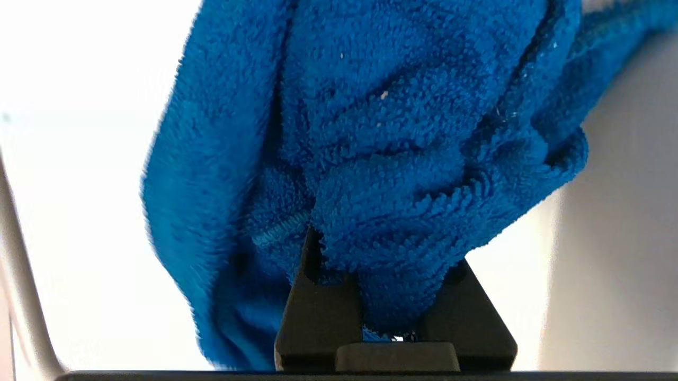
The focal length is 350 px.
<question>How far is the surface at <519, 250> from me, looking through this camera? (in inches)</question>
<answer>6.4 in</answer>
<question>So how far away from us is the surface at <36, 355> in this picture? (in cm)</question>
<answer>19.1 cm</answer>
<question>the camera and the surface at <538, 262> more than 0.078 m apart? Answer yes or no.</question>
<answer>yes</answer>
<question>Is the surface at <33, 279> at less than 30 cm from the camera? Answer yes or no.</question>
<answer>yes</answer>
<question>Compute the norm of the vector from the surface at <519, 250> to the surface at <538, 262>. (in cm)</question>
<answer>1.2 cm</answer>
